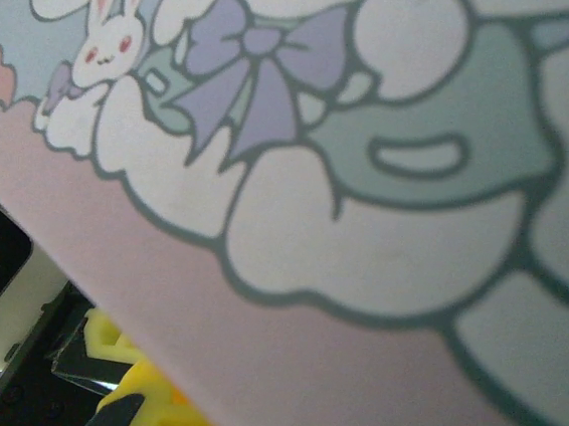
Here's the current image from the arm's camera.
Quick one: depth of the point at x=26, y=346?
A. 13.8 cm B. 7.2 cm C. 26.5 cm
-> A
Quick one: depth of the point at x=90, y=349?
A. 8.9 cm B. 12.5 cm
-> B
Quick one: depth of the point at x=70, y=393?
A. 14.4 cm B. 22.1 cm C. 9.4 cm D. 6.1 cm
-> A
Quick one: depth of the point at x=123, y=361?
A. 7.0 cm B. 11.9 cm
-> B
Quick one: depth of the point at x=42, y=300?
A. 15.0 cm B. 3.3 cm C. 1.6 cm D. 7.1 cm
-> A
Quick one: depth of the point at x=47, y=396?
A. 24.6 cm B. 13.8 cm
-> B
